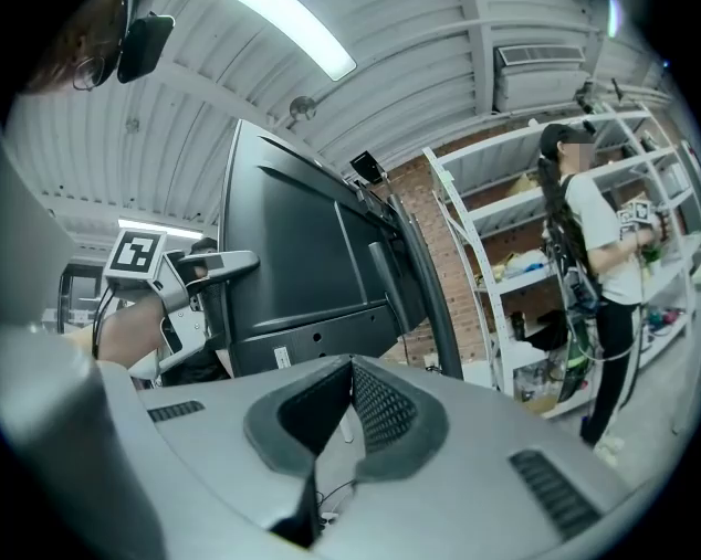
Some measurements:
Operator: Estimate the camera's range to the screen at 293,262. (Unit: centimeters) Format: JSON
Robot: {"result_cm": 25.4}
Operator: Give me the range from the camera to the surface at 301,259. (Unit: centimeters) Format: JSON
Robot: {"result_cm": 26.8}
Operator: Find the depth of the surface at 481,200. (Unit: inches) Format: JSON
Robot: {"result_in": 46.5}
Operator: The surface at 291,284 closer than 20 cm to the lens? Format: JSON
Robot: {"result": false}
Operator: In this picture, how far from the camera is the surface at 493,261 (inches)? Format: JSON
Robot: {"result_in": 45.0}
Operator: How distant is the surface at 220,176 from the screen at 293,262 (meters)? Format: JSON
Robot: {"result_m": 2.223}
